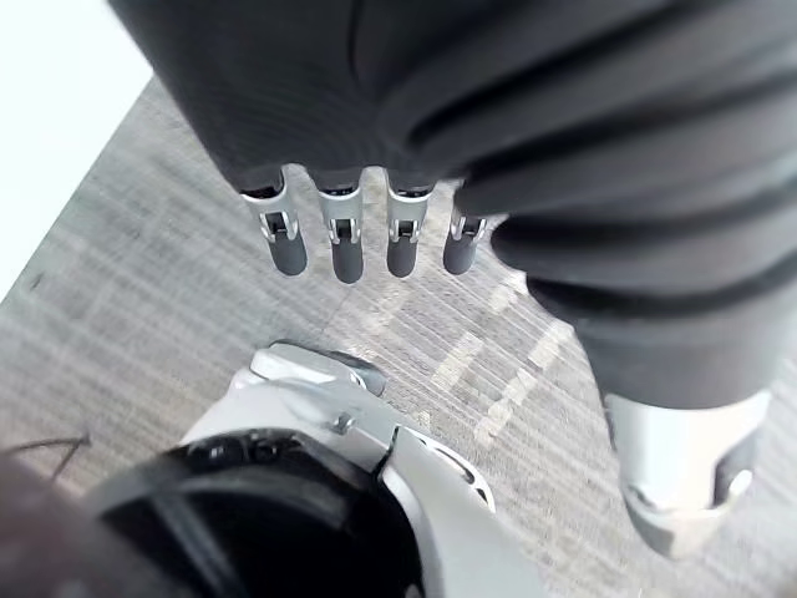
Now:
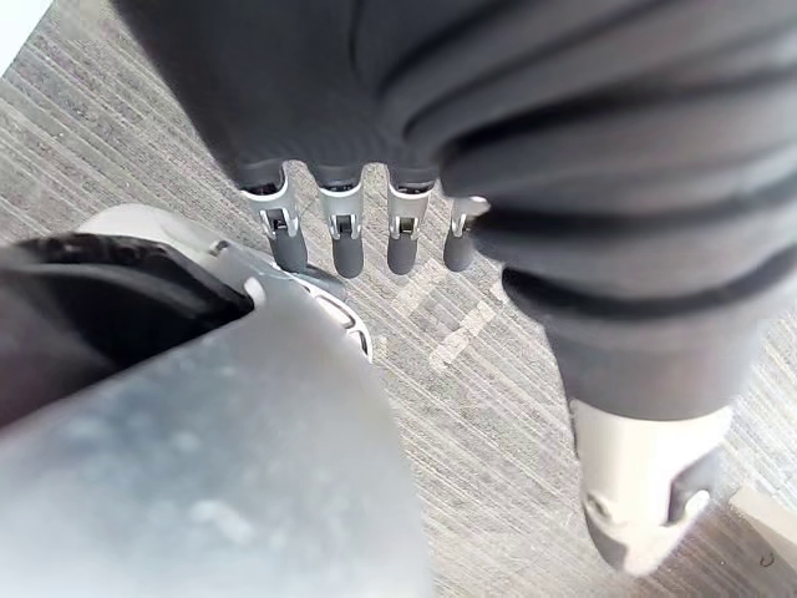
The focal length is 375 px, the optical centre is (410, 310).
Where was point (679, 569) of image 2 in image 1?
out of view
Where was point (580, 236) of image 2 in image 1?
on the gripper
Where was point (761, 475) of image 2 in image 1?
out of view
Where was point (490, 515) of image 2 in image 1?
out of view
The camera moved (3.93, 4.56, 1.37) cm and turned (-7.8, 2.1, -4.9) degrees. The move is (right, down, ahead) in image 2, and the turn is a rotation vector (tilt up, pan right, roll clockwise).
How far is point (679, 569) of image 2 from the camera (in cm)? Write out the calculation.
Match in image 1: out of view, so can't triangulate
Depth by eye ≈ 90.2 cm
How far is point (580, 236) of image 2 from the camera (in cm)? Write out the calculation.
Match in image 1: it moves with the camera, so can't triangulate
Depth by eye ≈ 5.8 cm
